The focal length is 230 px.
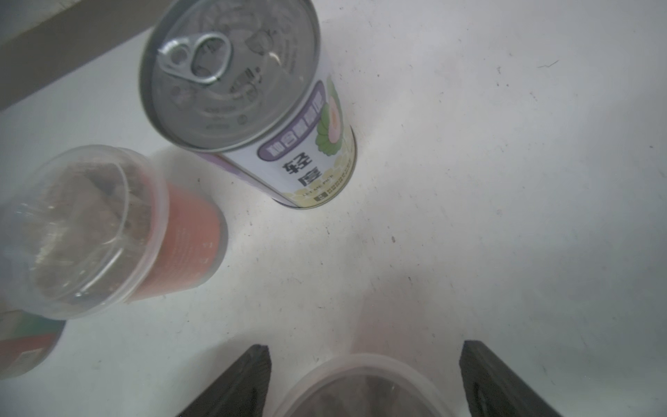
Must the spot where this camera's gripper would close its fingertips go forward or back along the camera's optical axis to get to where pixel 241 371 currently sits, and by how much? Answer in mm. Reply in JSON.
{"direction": "back", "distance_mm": 21}

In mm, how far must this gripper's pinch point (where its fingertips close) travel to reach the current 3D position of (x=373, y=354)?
52

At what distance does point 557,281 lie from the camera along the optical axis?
13.2 centimetres

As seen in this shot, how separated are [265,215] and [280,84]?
0.315 ft

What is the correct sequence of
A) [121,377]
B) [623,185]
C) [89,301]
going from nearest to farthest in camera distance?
[89,301] → [623,185] → [121,377]

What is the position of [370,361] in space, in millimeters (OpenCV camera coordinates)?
(11, 80, 138)

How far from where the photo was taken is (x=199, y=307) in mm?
159

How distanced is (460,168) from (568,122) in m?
0.071

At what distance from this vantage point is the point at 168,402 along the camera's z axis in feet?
0.498

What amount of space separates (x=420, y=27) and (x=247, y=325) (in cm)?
23.3

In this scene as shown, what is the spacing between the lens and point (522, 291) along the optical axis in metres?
0.134

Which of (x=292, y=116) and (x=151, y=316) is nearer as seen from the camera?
(x=292, y=116)

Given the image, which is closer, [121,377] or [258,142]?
[258,142]

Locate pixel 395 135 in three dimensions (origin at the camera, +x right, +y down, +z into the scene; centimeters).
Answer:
(3.0, -5.4, 16.1)

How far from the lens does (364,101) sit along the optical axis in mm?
169

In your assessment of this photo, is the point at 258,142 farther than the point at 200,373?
No

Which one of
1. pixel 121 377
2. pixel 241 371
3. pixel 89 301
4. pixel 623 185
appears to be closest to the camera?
pixel 241 371

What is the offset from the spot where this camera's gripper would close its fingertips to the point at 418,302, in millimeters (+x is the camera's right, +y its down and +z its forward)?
(39, -3, 45)

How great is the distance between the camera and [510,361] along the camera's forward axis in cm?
12.9

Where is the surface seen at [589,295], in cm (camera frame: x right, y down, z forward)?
(13.1, 3.9, 12.8)

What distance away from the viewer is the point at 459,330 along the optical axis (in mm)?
135

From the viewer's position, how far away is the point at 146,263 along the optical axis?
0.103 meters

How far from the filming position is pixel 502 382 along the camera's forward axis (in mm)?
67

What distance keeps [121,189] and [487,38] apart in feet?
0.777

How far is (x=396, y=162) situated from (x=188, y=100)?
116 mm

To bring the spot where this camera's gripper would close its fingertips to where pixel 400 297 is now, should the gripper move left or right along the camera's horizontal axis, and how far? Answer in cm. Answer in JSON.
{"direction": "right", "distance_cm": 2.9}

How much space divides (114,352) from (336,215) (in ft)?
0.595
